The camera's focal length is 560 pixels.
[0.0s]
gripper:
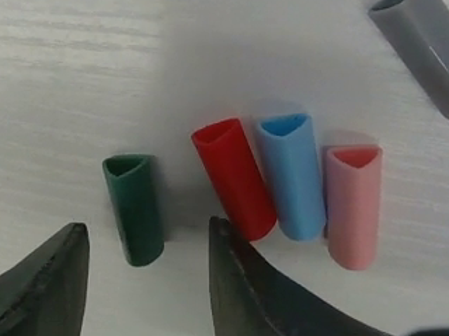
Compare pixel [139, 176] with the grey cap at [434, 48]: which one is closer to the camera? The grey cap at [434, 48].
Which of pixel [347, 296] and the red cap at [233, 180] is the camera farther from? Pixel [347, 296].
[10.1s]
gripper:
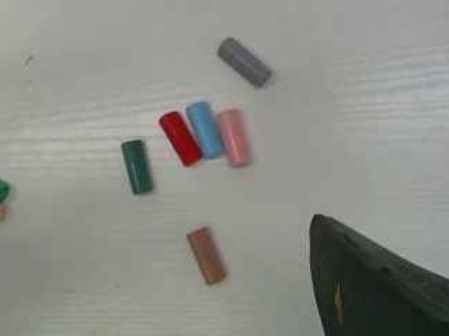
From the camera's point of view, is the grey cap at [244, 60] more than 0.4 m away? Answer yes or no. No.
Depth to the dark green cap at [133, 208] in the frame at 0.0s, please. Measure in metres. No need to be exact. 0.15 m.
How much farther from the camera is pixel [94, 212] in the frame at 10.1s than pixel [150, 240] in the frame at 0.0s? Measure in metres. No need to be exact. 0.17 m.
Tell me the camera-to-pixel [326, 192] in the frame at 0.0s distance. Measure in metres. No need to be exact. 0.14 m.
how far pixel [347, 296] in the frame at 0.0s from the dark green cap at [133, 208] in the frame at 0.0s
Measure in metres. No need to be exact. 0.07 m.
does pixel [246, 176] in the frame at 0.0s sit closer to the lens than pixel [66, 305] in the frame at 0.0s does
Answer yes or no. No.
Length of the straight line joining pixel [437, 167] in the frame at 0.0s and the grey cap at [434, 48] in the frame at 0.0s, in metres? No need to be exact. 0.03 m.
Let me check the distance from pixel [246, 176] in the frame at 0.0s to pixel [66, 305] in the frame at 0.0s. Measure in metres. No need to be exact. 0.05 m.
